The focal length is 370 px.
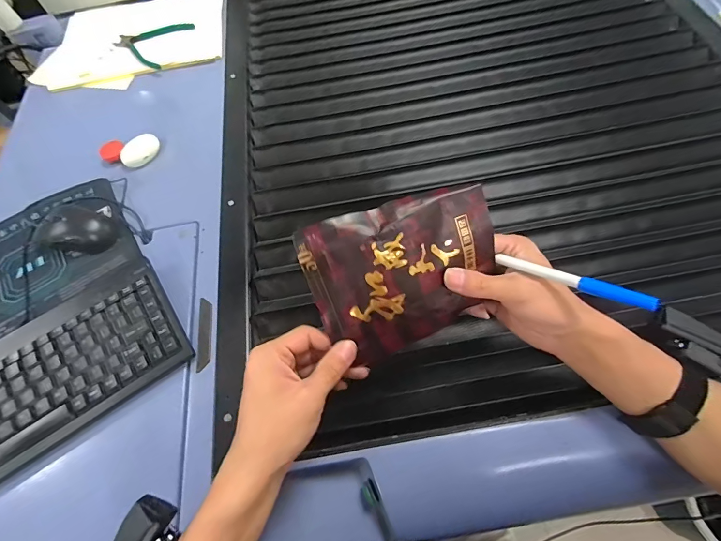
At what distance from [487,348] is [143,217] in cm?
47.5

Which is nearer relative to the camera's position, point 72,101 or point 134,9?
point 72,101

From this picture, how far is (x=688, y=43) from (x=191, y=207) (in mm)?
780

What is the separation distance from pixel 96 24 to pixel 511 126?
80.0 centimetres

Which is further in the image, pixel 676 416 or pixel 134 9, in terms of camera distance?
pixel 134 9

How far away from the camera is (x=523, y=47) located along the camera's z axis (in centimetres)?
59.3

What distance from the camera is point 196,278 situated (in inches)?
17.93

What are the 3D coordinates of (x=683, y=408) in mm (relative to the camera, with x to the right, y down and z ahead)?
(254, 108, 291)

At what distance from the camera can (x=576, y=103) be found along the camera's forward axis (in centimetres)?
53.6

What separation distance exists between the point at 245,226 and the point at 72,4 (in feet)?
2.216

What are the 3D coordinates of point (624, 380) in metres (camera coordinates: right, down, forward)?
(0.215, 0.090, 0.303)

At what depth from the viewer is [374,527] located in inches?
14.21

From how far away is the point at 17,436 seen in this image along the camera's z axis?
37.1 centimetres

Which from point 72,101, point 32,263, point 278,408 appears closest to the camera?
point 278,408

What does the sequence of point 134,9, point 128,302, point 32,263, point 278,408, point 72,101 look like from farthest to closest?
1. point 134,9
2. point 72,101
3. point 32,263
4. point 128,302
5. point 278,408

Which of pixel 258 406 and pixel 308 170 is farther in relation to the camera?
pixel 308 170

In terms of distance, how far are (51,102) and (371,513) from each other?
80.5 cm

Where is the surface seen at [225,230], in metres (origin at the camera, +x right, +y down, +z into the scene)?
(-0.179, -0.053, 0.490)

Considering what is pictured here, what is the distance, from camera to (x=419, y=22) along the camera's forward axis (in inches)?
27.38

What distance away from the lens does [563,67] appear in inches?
22.88

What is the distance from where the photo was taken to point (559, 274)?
291 mm

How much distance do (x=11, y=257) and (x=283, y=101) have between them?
0.443 meters

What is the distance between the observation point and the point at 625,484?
1.135 ft
